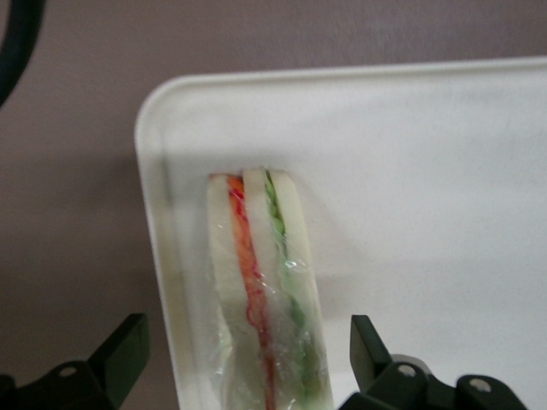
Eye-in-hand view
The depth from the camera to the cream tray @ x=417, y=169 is 7.9 inches.
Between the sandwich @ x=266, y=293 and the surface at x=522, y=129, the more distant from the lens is the surface at x=522, y=129.
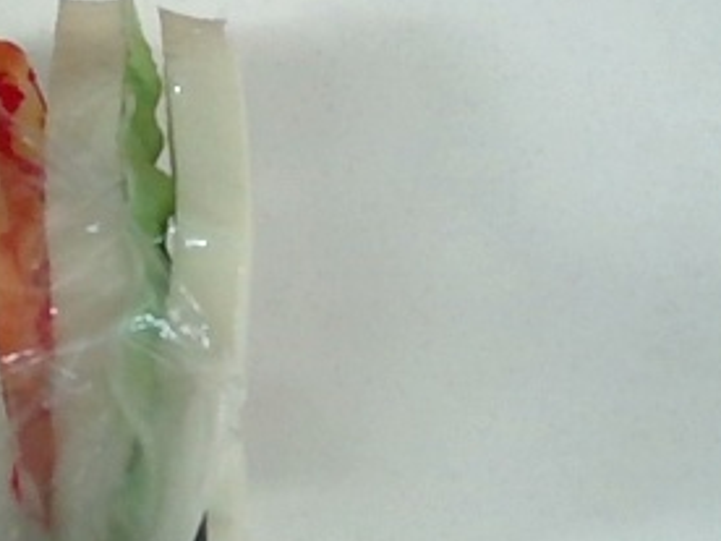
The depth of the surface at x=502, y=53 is 9.4 inches.
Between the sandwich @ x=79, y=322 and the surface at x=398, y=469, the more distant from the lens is the surface at x=398, y=469.
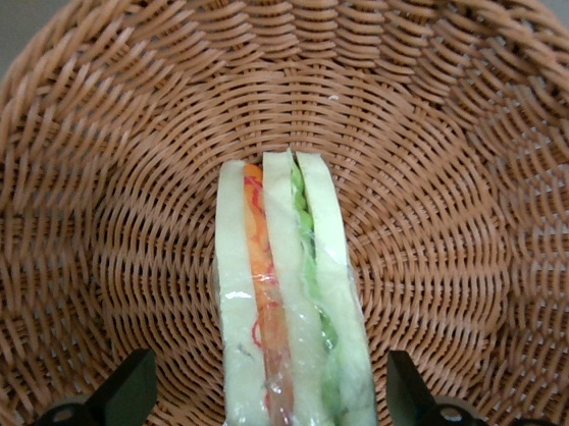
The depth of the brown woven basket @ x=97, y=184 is 8.1 inches.
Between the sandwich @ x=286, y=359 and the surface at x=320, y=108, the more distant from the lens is the surface at x=320, y=108.
